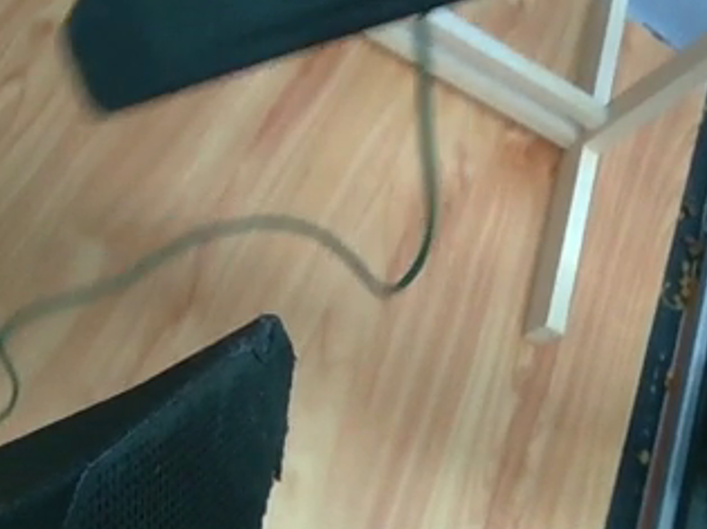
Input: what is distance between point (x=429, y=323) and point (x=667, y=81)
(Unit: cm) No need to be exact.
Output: Roughly 19 centimetres in a straight line.
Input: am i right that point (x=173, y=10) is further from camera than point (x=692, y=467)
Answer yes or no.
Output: no
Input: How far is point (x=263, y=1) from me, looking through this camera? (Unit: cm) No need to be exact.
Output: Around 13 centimetres.
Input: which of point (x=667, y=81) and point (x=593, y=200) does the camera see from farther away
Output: Probably point (x=593, y=200).
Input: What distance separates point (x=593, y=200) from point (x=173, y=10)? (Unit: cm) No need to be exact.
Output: That's roughly 49 centimetres.
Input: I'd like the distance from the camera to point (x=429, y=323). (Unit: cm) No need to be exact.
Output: Somewhere near 51 centimetres.
